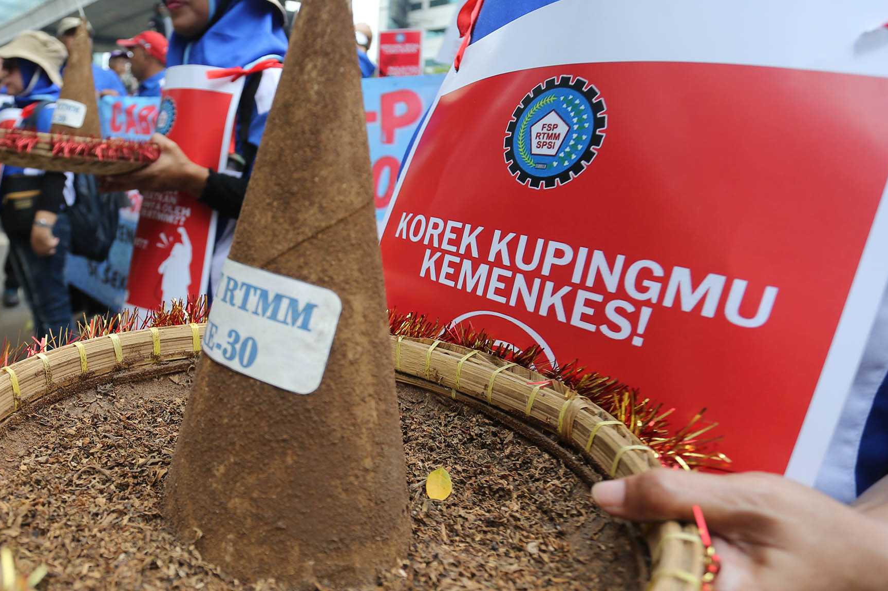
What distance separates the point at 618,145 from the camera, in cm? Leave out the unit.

92.9

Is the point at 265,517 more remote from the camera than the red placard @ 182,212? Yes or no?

no

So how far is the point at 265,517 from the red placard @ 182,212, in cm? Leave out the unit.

130.6

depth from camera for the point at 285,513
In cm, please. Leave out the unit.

81.5

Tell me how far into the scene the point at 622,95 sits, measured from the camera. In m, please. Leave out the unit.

0.930

